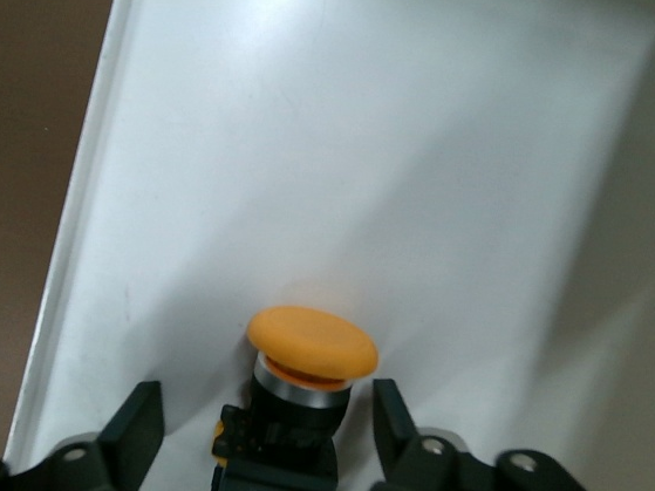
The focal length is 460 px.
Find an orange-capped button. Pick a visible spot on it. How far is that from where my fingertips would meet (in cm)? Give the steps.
Where the fingertips would meet: pixel (267, 395), depth ~ 16.4 cm
Orange-capped button: pixel (306, 340), depth ~ 13.6 cm
Ahead = object depth - fingertip depth = 13.6 - 16.4 = -2.8 cm
Right of the fingertips ~ 1.4 cm
Down from the fingertips ~ -2.7 cm
Distance = sqrt(ahead**2 + right**2 + down**2) = sqrt((-2.8)**2 + 1.4**2 + (-2.7)**2) = 4.1 cm
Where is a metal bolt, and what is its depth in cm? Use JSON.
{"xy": [519, 459], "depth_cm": 10.2}
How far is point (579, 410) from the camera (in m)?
0.16
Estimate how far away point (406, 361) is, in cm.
16.2
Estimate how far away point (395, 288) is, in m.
0.16
